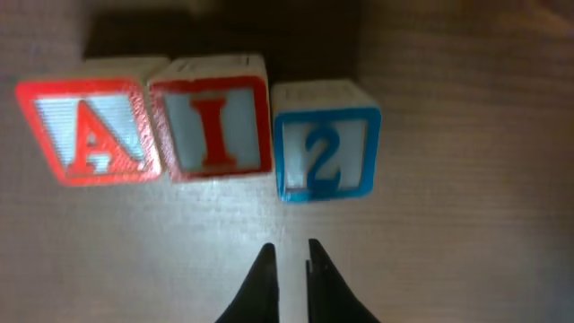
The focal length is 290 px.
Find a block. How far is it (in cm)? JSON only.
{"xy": [326, 112], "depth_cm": 7.8}
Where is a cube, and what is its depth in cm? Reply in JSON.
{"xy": [208, 90], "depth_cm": 7.3}
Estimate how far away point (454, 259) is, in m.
0.16
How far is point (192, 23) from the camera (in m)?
0.09
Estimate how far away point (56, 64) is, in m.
0.10
